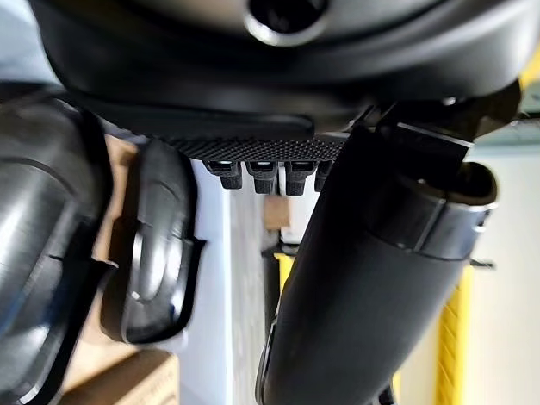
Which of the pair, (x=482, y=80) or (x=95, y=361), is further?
(x=95, y=361)

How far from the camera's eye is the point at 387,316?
0.060 m

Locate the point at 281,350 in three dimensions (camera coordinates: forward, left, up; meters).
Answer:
(0.079, -0.004, -0.046)

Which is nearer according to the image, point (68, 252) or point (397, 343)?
point (397, 343)

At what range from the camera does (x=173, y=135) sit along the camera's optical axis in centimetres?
6.7

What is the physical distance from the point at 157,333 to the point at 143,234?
0.503ft

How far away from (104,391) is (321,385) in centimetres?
35.6

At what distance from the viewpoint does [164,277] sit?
387 mm

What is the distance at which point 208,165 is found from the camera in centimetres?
13.2

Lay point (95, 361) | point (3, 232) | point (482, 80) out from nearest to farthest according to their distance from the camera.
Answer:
point (482, 80)
point (3, 232)
point (95, 361)

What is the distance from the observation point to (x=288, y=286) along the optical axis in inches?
3.06

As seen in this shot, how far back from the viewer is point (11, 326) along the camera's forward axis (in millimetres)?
225

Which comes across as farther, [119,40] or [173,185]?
[173,185]

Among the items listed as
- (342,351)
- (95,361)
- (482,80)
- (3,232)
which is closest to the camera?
(482,80)

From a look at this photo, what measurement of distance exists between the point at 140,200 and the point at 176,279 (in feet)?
0.450

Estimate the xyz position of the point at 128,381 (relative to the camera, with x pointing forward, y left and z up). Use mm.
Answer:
(329, 178, -226)

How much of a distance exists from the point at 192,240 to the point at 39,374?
22.8 cm

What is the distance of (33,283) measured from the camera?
240mm

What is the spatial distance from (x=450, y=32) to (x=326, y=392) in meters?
0.092

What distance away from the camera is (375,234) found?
0.055 meters

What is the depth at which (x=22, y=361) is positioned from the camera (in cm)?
23.1

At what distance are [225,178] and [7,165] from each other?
0.711 ft

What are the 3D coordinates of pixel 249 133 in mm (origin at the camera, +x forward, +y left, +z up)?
(63, 5, 16)
